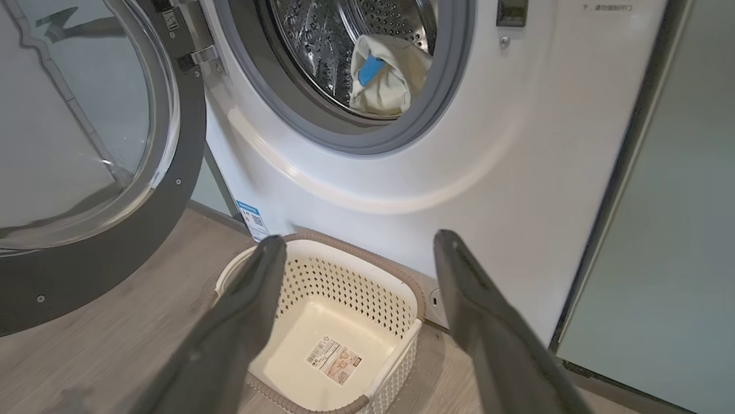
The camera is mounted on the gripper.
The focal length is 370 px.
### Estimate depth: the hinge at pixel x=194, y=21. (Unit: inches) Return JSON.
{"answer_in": 18.0}

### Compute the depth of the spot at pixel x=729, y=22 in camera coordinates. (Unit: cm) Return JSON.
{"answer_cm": 19.7}

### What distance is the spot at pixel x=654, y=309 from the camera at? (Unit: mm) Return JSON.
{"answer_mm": 345}

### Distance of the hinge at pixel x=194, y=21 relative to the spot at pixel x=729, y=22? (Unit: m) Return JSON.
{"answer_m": 0.525}

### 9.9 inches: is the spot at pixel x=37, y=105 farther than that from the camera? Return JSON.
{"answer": true}

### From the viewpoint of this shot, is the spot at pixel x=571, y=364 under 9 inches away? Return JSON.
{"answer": false}

